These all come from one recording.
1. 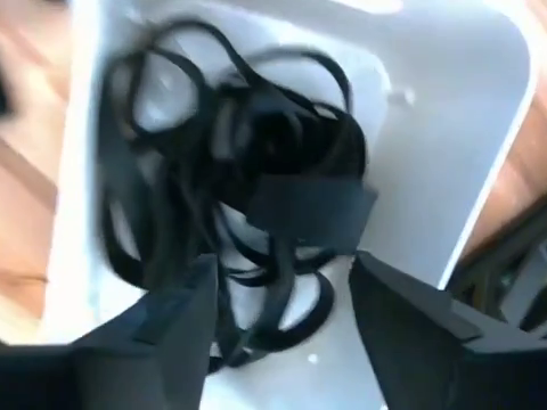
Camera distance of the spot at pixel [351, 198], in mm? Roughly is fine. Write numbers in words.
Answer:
One hundred fifty-seven millimetres.
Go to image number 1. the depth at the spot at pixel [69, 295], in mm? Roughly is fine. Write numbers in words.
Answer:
One hundred ninety-nine millimetres.
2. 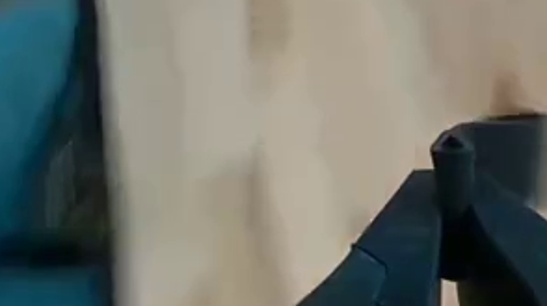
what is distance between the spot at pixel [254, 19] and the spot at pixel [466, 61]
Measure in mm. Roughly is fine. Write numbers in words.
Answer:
One hundred fifty millimetres.
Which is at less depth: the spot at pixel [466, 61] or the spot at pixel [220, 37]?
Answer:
The spot at pixel [466, 61].
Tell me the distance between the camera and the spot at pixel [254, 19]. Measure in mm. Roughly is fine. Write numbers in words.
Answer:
Four hundred twenty-two millimetres.
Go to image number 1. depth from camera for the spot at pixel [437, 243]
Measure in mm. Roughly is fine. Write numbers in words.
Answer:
One hundred thirty-eight millimetres.
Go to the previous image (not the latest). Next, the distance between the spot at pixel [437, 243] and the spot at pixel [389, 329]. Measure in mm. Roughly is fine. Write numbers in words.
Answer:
Sixty-seven millimetres.
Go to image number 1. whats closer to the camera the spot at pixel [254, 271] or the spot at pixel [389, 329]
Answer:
The spot at pixel [389, 329].
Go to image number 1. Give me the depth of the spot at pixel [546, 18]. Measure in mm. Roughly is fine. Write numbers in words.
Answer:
One hundred ninety-one millimetres.
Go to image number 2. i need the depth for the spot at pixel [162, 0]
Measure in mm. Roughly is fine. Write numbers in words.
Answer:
Four hundred fifty-one millimetres.
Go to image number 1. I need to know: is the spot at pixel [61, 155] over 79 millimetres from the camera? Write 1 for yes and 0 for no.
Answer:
1
